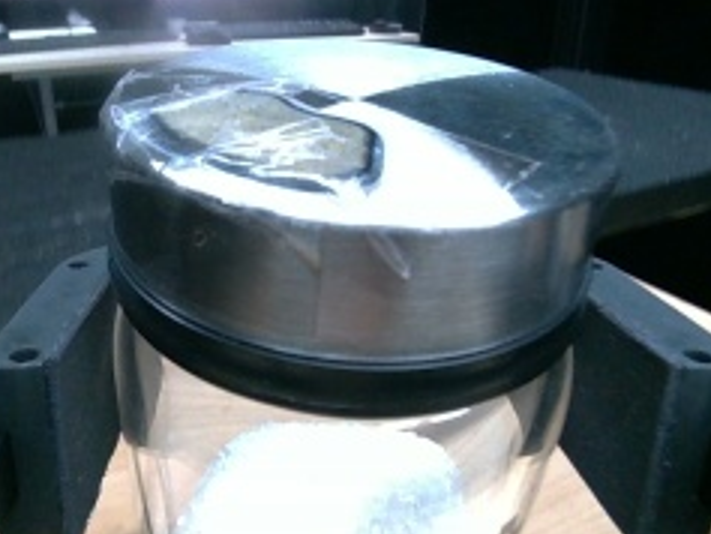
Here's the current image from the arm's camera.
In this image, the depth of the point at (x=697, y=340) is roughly 8.0 cm.
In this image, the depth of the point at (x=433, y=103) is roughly 8.0 cm.
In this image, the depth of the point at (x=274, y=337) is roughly 6.2 cm.
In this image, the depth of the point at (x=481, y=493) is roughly 7.8 cm.
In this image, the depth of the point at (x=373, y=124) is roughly 7.4 cm.
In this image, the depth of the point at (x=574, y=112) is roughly 8.2 cm.
